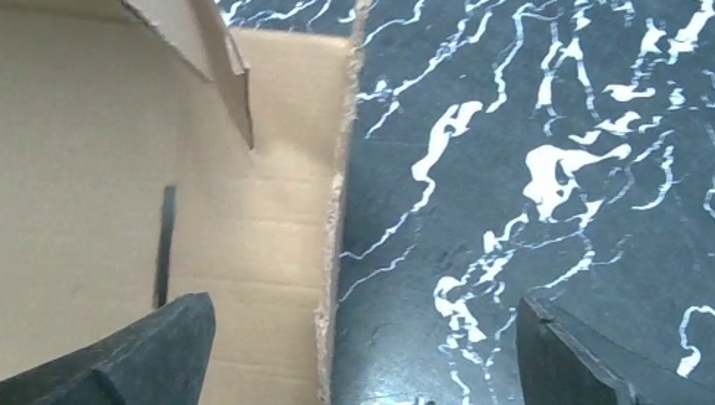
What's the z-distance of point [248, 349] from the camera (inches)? 9.3 inches
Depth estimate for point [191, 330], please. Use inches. 5.3 inches
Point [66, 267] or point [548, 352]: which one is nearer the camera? Point [548, 352]
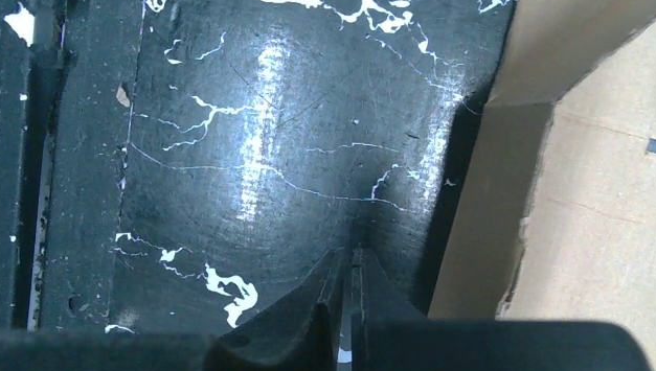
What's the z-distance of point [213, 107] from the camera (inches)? 6.5 inches
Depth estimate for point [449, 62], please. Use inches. 6.1 inches
